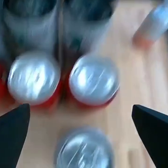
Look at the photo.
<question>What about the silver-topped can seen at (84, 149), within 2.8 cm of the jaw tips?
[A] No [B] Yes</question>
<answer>[A]</answer>
